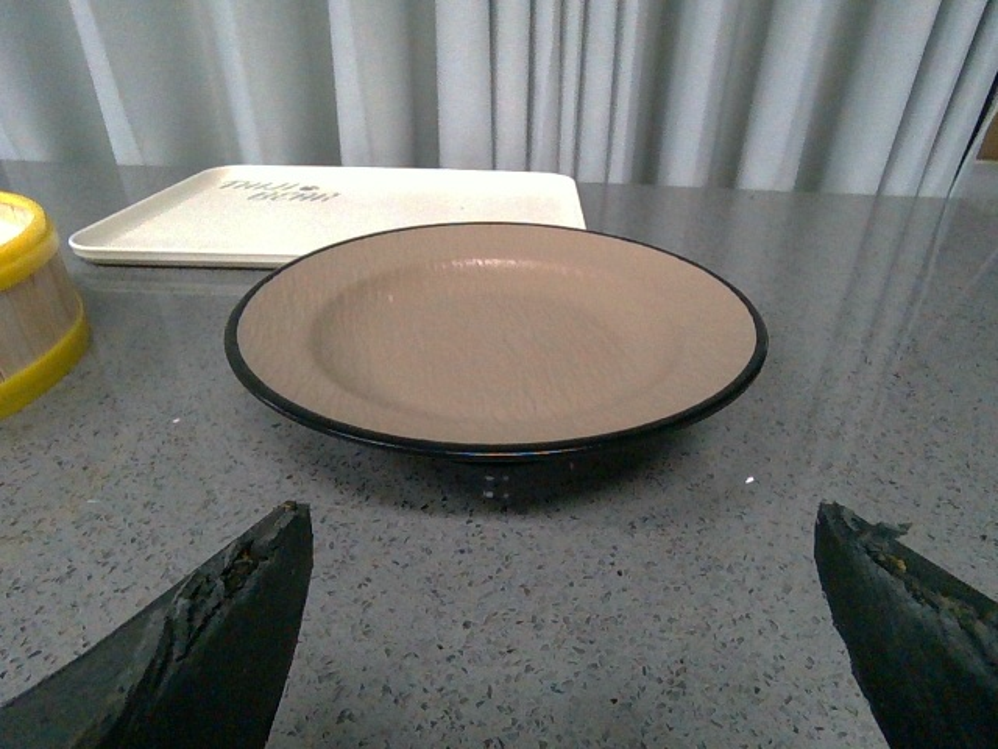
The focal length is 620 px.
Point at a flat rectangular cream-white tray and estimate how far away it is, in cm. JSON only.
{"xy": [312, 211], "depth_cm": 56.3}
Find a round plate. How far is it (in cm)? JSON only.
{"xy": [499, 328], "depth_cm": 31.1}
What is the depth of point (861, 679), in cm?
8.8
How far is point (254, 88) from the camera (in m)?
0.666
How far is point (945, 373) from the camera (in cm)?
32.6
